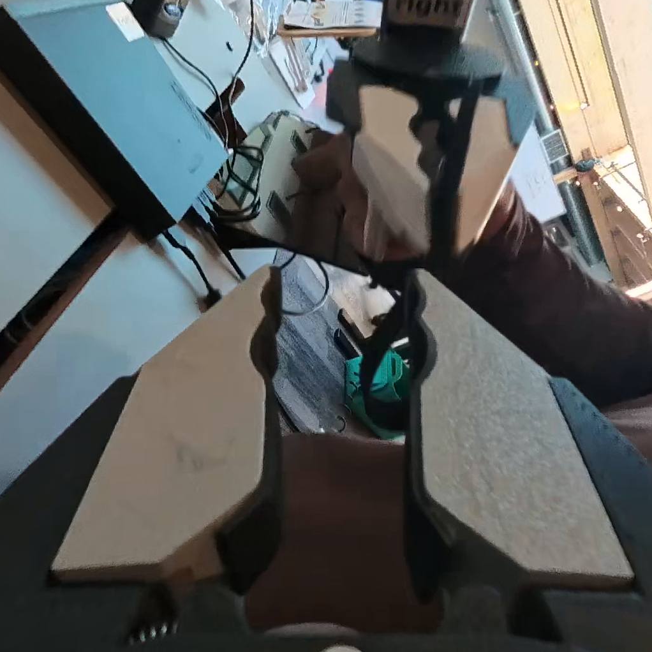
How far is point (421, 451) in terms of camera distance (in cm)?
7.9

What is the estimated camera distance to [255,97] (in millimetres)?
830

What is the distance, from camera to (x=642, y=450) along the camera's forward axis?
275mm

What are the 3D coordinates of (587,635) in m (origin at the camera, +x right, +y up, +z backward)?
(0.029, -0.034, -0.056)

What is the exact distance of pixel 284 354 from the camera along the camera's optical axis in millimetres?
2164

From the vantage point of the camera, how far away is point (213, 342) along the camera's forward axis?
10.3cm

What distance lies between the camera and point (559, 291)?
1.327 ft

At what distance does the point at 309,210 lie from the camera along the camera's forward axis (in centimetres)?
64.9

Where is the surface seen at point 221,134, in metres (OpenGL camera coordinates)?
(-0.132, 0.248, -0.665)

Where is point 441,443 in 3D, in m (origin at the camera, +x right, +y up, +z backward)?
(0.018, -0.018, -0.080)

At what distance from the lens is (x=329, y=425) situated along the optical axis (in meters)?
2.265

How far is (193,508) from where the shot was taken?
0.072 m

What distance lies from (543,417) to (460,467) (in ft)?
0.061
